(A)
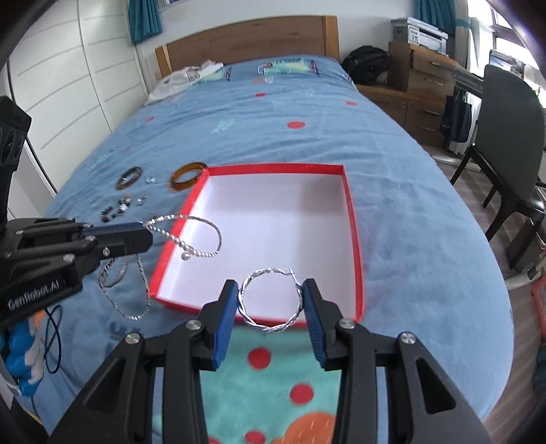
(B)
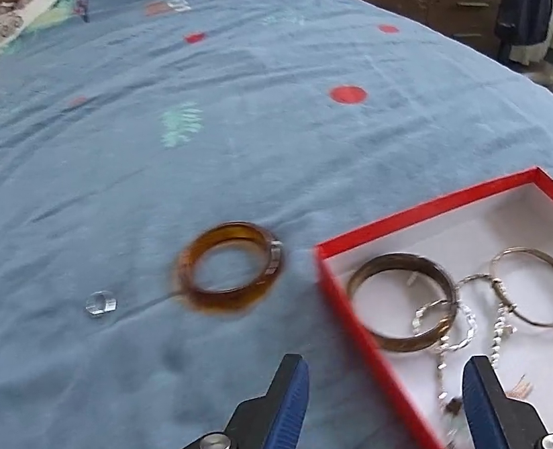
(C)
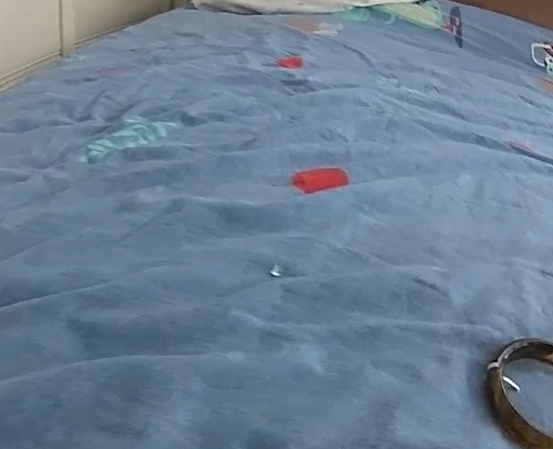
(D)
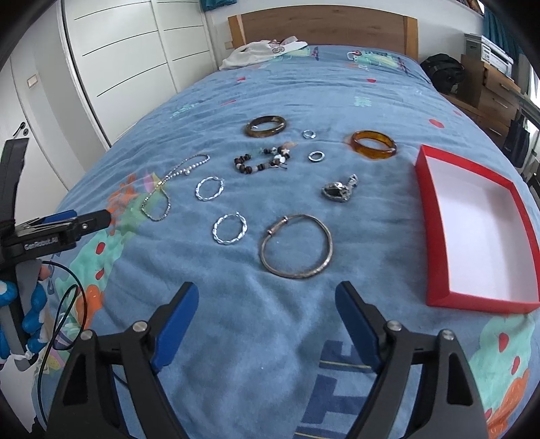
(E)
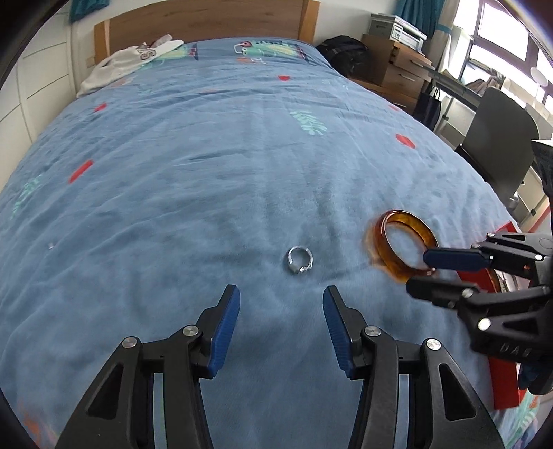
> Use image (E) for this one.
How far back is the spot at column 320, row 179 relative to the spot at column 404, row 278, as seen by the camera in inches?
Along the optical axis, the spot at column 320, row 179 is offset behind the spot at column 404, row 278 by 2.3 in.
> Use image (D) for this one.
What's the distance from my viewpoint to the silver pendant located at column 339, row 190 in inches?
The camera is separated from the silver pendant located at column 339, row 190 by 8.7 in.
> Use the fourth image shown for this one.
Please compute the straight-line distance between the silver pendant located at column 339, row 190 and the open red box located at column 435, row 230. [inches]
The distance from the silver pendant located at column 339, row 190 to the open red box located at column 435, row 230 is 4.5 in.
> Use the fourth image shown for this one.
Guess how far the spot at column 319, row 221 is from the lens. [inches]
Looking through the camera, the spot at column 319, row 221 is about 8.1 in away.
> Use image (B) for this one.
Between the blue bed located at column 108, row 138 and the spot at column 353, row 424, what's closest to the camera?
In the comparison between the blue bed located at column 108, row 138 and the spot at column 353, row 424, the closer to the camera is the spot at column 353, row 424.
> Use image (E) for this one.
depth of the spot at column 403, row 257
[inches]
The distance between the lens and the spot at column 403, row 257 is 6.5 in.
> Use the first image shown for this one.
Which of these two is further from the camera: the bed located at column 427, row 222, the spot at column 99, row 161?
Given the bed located at column 427, row 222 and the spot at column 99, row 161, the farther one from the lens is the spot at column 99, row 161.
